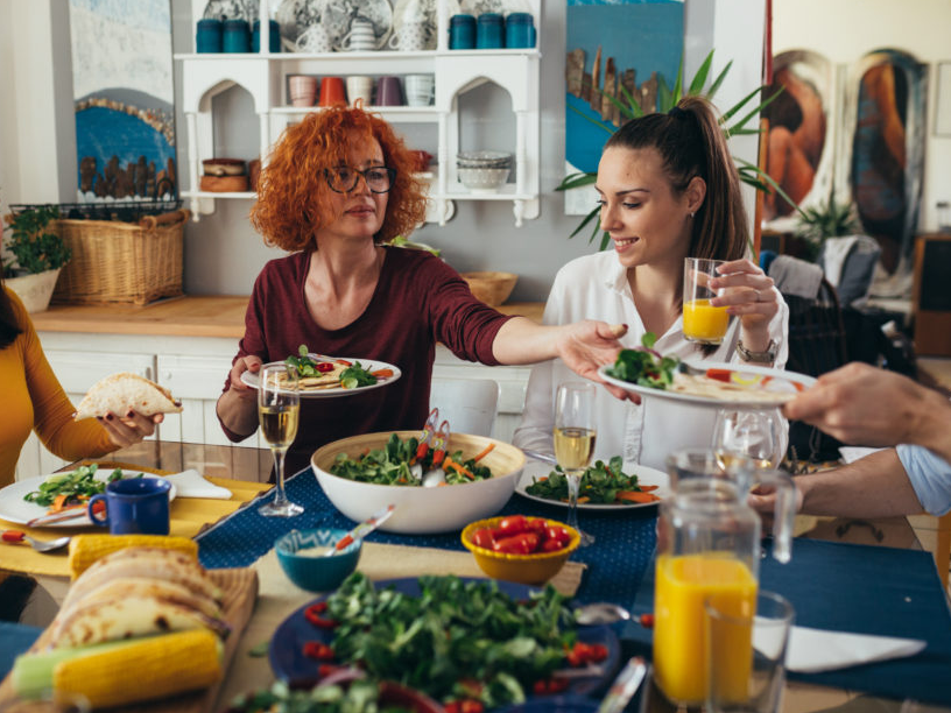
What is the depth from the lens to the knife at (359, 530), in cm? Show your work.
Edges: (325, 555), (394, 507)
True span across the line of sight ≈ 11.0 cm
Span in pixels = √((394 − 325)² + (555 − 507)²) = 84 px
Focal length ≈ 980 px
Distance from the camera = focal length × true span ÷ span in pixels = 980 × 11.0 ÷ 84 = 128.3 cm
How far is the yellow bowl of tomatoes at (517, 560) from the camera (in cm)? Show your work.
Edges: (461, 532), (578, 548)
True span across the line of sight ≈ 15.3 cm
Span in pixels = √((578 − 461)² + (548 − 532)²) = 118 px
Distance from the camera = focal length × true span ÷ span in pixels = 980 × 15.3 ÷ 118 = 127.1 cm
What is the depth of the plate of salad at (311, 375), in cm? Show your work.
Edges: (241, 380), (401, 372)
True span across the line of sight ≈ 31.7 cm
Span in pixels = √((401 − 241)² + (380 − 372)²) = 160 px
Distance from the camera = focal length × true span ÷ span in pixels = 980 × 31.7 ÷ 160 = 194.2 cm
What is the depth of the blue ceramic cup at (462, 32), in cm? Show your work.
Edges: (462, 13), (462, 50)
True span across the line of sight ≈ 12.8 cm
Span in pixels = 50 − 13 = 37 px
Distance from the camera = focal length × true span ÷ span in pixels = 980 × 12.8 ÷ 37 = 339.0 cm
